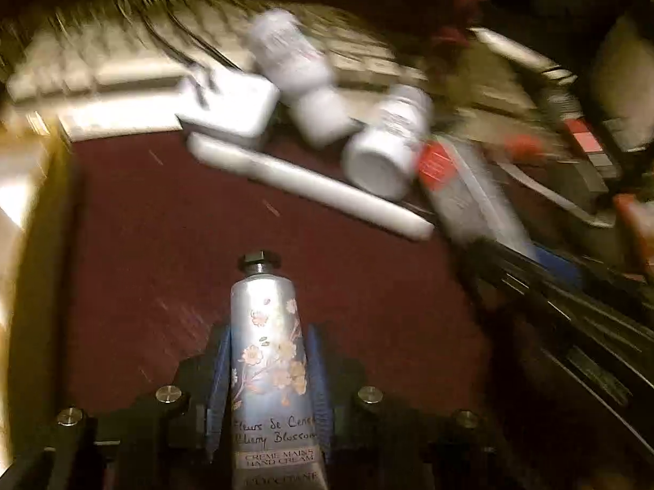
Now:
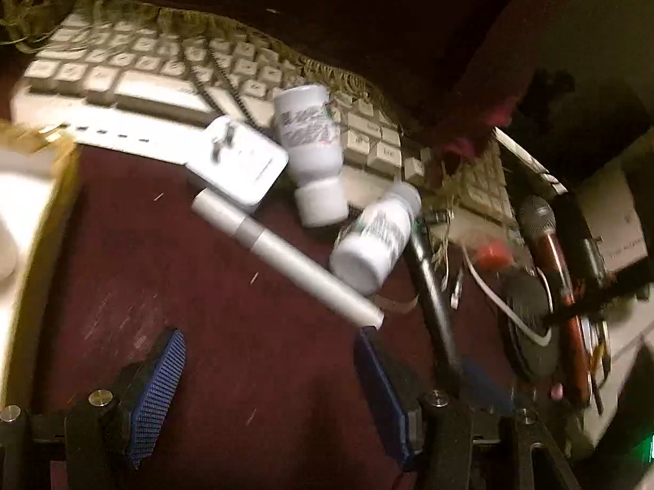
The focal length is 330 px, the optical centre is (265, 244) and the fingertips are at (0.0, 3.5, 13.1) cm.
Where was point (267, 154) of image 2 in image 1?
[251, 85]
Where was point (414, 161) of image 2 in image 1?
[410, 69]
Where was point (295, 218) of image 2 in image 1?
[302, 144]
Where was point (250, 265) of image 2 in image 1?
[268, 198]
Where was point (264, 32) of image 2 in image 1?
out of view
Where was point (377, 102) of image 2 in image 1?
[356, 26]
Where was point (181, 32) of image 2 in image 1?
[144, 14]
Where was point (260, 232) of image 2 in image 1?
[269, 161]
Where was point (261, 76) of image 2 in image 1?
[232, 30]
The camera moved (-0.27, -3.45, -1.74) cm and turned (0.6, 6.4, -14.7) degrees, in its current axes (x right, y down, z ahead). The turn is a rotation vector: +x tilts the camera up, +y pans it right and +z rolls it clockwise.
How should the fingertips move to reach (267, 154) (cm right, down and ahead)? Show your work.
Match in image 1: (251, 85)
Lens distortion: too large to triangulate
Estimated depth ≈ 18.3 cm
Right of the camera = (x - centre x) · depth / focal length = (267 - 265) · 18.3 / 330 = 0.1 cm
Down from the camera = (y - centre y) · depth / focal length = (154 - 244) · 18.3 / 330 = -5.0 cm
From the fingertips = (right, down, depth) - fingertips = (0.1, -5.0, 18.3) - (0.0, 3.5, 13.1) = (0.1, -8.5, 5.2) cm
Between the fingers? no
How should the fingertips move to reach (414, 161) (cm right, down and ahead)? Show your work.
Match in image 1: (410, 69)
Lens distortion: too large to triangulate
Estimated depth ≈ 22.7 cm
Right of the camera ≈ 11.3 cm
Down from the camera ≈ -6.3 cm
From the fingertips = (right, down, depth) - fingertips = (11.3, -6.3, 22.7) - (0.0, 3.5, 13.1) = (11.3, -9.8, 9.6) cm
Between the fingers? no
